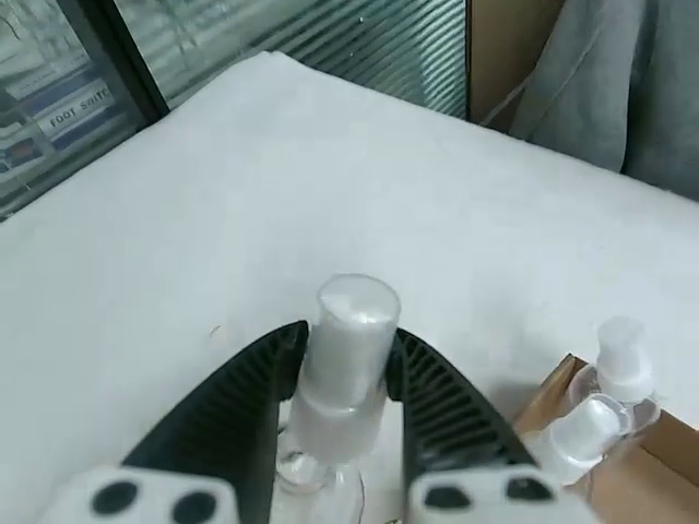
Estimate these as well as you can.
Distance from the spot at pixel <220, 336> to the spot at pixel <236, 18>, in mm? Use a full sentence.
The 3D distance between the spot at pixel <236, 18> and the spot at pixel <220, 336> comes to 507 millimetres.
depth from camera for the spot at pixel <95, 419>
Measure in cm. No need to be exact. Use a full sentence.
The camera is separated from the spot at pixel <95, 419> by 37 centimetres.
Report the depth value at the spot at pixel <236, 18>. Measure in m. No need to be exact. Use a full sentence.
From where the picture was taken, the spot at pixel <236, 18> is about 0.70 metres away.
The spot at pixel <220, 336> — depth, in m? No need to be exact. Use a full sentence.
In camera coordinates, the spot at pixel <220, 336> has a depth of 0.40 metres.
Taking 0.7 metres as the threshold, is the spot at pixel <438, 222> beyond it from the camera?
No
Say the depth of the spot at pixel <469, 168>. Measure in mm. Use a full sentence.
From the viewpoint of this photo, the spot at pixel <469, 168> is 480 millimetres away.
